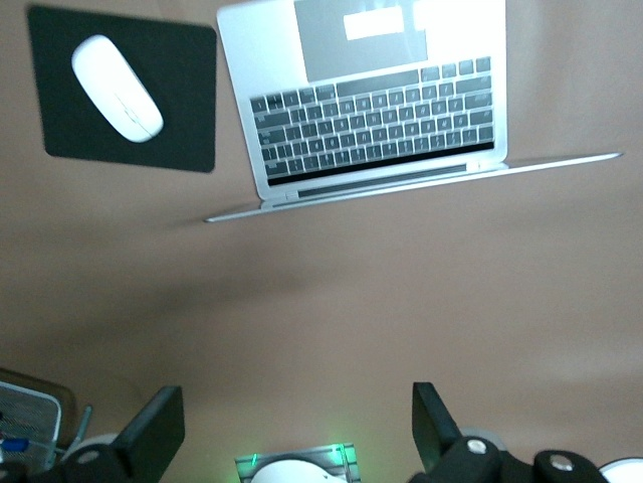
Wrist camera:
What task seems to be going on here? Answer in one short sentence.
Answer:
It's unclear, but a gripper seems to be held open above a desk, with nothing plainly in its grasp.
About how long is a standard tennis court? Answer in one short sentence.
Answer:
A standard tennis court is about 23.8 metres (78 feet) long.
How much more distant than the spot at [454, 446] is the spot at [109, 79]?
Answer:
31.6 cm
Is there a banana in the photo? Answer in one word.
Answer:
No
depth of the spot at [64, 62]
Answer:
43.8 cm
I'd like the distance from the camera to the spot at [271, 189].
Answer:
47.9 cm
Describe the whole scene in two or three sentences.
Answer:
An open silver laptop sits on a smooth brownish surface, next to a white mouse on a dark rectangular pad. Black gripper parts reach in from the bottom edge, with a green-lit object between them. A mesh container holding something blue is partly visible in the lower left corner.
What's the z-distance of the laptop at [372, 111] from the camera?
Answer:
44.7 cm
